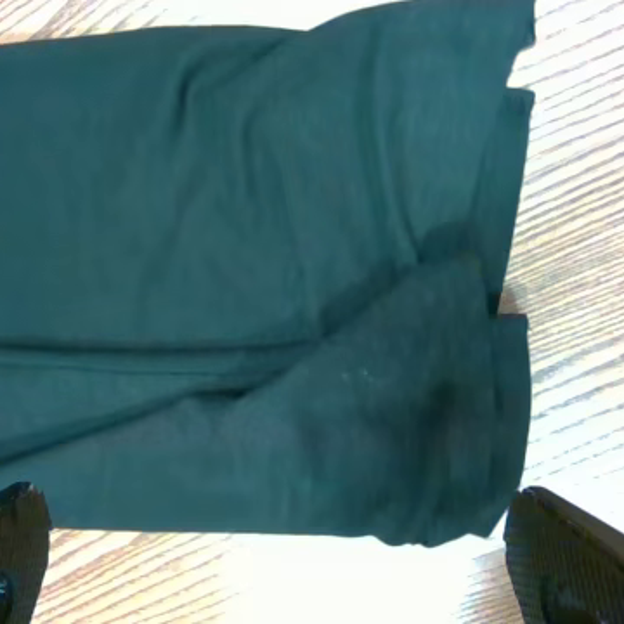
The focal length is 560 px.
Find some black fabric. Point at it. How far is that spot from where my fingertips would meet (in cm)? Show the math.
Where the fingertips would meet: pixel (274, 516), depth ≈ 9.5 cm
Black fabric: pixel (117, 253), depth ≈ 32.6 cm
Ahead = object depth - fingertip depth = 32.6 - 9.5 = 23.1 cm
Right of the fingertips ≈ -9.2 cm
Down from the fingertips ≈ -6.7 cm
Straight-line distance = sqrt(ahead^2 + right^2 + down^2) = sqrt(23.1^2 + (-9.2)^2 + (-6.7)^2) = 25.8 cm
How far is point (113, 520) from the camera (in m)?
0.348
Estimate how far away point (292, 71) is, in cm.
28.6
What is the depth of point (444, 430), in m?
0.284
